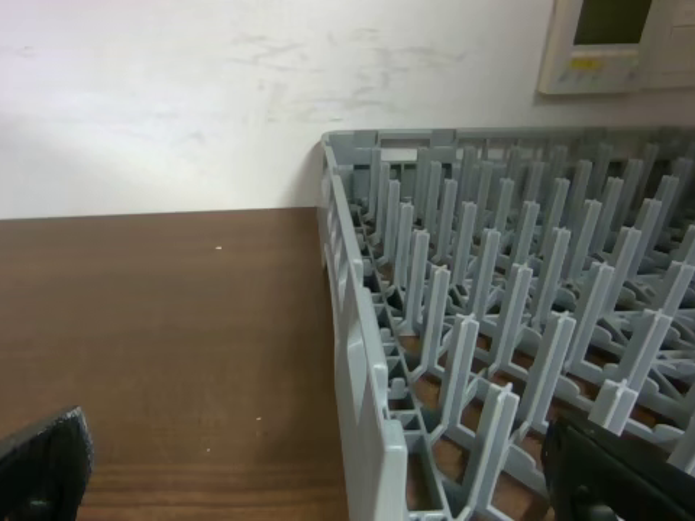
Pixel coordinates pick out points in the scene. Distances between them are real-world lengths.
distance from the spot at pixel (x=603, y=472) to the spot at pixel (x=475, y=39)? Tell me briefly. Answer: About 569 mm.
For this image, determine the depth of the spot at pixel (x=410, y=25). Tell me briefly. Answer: It's about 536 mm away.
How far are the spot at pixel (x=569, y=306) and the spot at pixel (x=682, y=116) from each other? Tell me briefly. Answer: Roughly 409 mm in a straight line.
